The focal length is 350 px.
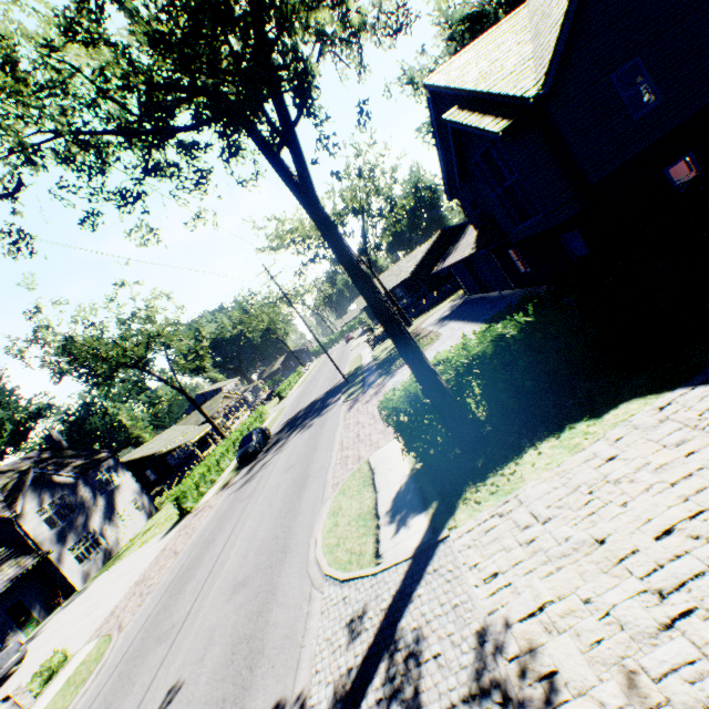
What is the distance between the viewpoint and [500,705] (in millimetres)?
4086

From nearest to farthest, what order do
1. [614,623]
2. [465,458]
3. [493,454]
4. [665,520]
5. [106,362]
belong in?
[614,623] < [665,520] < [493,454] < [465,458] < [106,362]

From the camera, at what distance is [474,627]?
5.07 meters

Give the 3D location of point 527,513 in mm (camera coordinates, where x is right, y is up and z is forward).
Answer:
(3066, -2811, 6270)

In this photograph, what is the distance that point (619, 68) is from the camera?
37.4ft

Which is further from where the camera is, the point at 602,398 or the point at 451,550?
the point at 602,398

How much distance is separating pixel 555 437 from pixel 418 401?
124 inches

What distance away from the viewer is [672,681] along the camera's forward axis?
3.41 meters

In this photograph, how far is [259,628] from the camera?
320 inches

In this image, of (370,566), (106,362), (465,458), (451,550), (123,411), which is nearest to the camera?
(451,550)

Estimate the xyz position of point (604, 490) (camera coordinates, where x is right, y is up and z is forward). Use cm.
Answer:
(403, -219, 572)

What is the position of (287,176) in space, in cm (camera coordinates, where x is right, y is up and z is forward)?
(-171, 453, 903)

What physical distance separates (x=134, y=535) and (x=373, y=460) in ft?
96.1

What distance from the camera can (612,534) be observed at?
5.02 m

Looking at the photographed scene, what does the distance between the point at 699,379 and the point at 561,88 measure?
34.0 ft

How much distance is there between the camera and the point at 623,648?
12.6 ft

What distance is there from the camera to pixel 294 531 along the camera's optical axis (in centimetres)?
1152

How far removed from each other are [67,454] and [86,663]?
2691 cm

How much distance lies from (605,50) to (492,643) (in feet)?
53.5

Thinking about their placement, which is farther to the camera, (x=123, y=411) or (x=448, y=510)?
(x=123, y=411)

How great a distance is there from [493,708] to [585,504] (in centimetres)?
314

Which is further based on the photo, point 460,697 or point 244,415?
point 244,415

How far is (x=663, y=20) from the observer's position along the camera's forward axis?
36.8 feet
